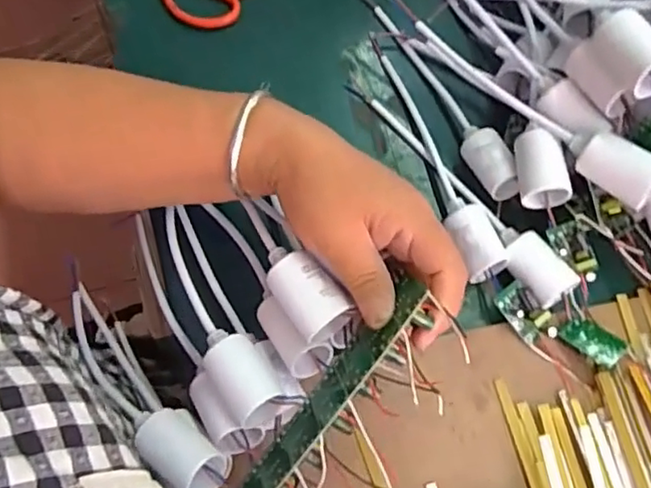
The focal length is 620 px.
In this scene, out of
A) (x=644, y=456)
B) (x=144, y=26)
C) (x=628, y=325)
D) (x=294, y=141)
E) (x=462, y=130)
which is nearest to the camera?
(x=294, y=141)

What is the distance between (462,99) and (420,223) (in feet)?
0.652

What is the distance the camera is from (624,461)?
1.146 ft

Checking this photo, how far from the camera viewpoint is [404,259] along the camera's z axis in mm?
311

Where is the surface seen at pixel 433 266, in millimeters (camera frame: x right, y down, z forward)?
(50, 11, 288)

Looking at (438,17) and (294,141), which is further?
(438,17)

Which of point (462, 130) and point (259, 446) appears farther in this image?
point (462, 130)

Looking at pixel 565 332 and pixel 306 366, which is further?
pixel 565 332

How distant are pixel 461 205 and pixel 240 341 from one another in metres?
0.167

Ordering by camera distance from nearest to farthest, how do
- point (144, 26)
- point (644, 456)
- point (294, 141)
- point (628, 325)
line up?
point (294, 141) < point (644, 456) < point (628, 325) < point (144, 26)

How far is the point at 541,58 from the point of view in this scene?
41.4cm

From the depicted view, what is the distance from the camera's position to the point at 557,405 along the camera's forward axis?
1.202ft

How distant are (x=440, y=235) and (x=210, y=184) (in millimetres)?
137

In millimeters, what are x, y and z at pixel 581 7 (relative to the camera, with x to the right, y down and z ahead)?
(156, -144, 376)

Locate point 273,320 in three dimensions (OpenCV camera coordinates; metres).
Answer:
(-0.029, 0.043, 0.343)

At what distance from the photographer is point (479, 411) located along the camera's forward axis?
37.0cm

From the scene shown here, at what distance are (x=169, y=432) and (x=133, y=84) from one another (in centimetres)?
18.7

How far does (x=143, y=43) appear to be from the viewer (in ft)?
1.537

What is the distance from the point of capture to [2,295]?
0.887ft

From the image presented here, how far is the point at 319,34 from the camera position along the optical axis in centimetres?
48.7

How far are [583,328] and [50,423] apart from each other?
30.1cm

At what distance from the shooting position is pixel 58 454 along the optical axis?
229 mm

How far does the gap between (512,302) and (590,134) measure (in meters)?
0.110
